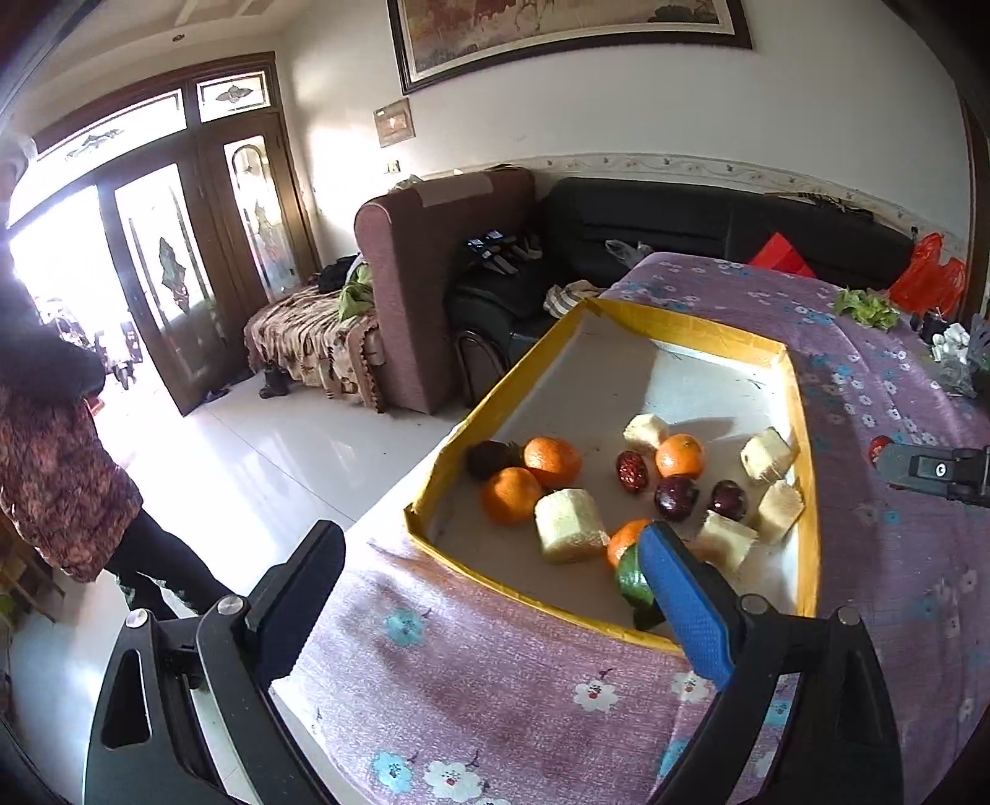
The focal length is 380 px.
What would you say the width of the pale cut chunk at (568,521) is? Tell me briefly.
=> Measured across, the pale cut chunk at (568,521) comes to 0.033m.
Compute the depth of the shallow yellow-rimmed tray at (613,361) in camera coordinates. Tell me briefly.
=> The shallow yellow-rimmed tray at (613,361) sits 0.351m from the camera.
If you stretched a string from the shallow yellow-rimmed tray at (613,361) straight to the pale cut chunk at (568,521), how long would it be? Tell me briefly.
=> Straight-line distance, the shallow yellow-rimmed tray at (613,361) to the pale cut chunk at (568,521): 0.210m.
